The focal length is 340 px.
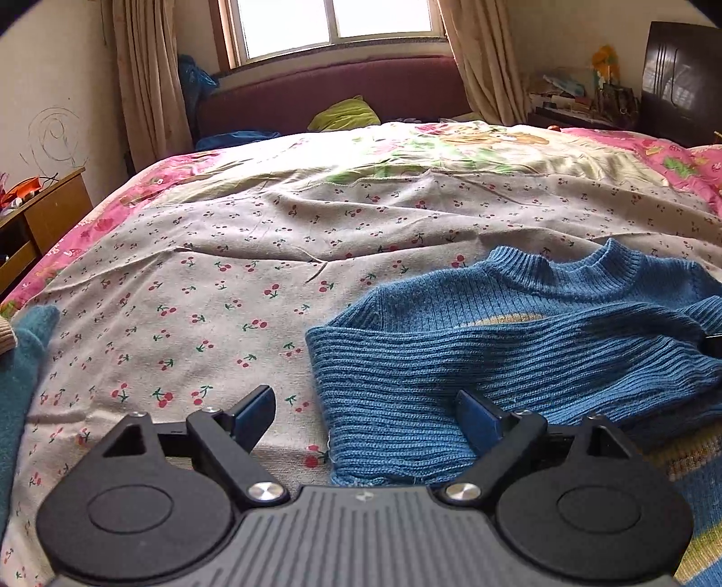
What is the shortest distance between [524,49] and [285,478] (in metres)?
2.140

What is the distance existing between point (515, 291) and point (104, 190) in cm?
223.9

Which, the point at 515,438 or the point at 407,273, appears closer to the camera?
the point at 515,438

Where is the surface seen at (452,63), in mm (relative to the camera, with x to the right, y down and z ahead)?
(508, -1418, 1475)

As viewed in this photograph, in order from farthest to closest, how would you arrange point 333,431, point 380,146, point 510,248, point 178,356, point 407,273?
point 380,146
point 407,273
point 510,248
point 178,356
point 333,431

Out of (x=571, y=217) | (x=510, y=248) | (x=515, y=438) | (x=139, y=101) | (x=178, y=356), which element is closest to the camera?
(x=515, y=438)

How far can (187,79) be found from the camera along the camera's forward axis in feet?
4.926

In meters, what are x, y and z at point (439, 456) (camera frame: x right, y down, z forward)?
(0.030, 0.057, 0.124)

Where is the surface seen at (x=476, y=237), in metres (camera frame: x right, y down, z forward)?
(0.097, -0.065, 0.273)

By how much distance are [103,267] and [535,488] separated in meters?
0.452

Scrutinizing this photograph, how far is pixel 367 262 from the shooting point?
0.281m

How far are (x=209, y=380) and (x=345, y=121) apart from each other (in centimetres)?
167.7

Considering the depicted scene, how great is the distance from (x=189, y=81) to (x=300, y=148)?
1.583 metres

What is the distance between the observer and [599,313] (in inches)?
6.45

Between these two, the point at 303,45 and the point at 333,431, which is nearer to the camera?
the point at 333,431

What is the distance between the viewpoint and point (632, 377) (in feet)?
0.424

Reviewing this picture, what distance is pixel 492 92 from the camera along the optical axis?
56.19 inches

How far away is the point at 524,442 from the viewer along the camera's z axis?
0.078 m

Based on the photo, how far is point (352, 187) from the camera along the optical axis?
42.2cm

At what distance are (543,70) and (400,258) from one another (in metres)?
2.004

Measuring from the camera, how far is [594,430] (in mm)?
78

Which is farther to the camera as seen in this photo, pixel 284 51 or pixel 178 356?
pixel 284 51

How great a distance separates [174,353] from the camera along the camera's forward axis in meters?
0.204
